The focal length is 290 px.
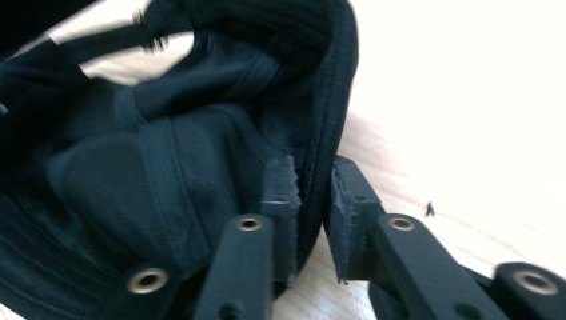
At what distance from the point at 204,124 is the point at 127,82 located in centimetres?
14.9

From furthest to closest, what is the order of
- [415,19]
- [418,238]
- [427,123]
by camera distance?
1. [415,19]
2. [427,123]
3. [418,238]

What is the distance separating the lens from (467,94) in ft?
0.549

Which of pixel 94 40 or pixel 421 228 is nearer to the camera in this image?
pixel 421 228

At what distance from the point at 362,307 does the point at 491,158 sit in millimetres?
96

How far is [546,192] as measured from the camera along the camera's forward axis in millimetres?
127

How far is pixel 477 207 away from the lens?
0.127 metres

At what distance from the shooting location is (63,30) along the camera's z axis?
0.983ft

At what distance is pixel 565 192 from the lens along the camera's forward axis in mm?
126

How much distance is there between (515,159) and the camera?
0.138 meters

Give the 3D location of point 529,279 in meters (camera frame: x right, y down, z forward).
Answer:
(0.046, 0.022, 0.053)

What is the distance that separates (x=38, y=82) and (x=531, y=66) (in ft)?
0.926

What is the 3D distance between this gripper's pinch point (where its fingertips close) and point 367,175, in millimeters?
47

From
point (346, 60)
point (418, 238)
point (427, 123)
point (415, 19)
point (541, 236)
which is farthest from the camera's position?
point (415, 19)

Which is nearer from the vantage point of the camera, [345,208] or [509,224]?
[345,208]

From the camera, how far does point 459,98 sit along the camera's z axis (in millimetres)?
166

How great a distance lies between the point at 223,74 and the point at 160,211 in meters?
0.066

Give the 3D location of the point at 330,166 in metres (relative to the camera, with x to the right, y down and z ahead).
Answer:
(0.015, 0.002, 0.091)

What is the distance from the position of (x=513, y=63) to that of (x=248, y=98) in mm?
164

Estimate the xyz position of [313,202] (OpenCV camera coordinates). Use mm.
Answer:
(9, 13, 89)

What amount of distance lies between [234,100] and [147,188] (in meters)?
0.060

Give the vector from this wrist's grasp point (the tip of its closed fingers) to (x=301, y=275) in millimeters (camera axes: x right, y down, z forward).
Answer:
(-1, 42, 10)

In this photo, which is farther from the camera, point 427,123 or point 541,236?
point 427,123

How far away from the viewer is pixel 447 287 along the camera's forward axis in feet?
0.163

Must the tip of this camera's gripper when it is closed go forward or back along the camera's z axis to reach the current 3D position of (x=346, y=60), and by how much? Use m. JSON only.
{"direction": "back", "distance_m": 0.021}

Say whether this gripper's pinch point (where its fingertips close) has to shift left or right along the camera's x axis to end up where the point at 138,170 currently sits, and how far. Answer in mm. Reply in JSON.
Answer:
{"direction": "left", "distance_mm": 60}

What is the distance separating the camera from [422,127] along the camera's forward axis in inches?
6.21
